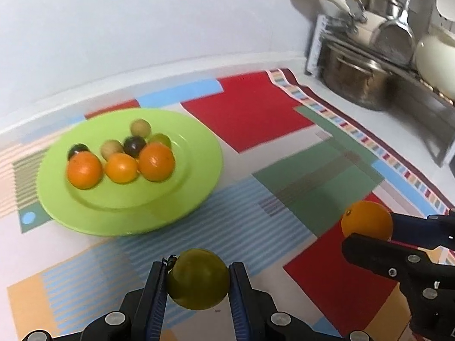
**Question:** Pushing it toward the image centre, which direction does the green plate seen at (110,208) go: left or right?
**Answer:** Right

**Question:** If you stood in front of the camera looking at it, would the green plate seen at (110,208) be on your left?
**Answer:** No

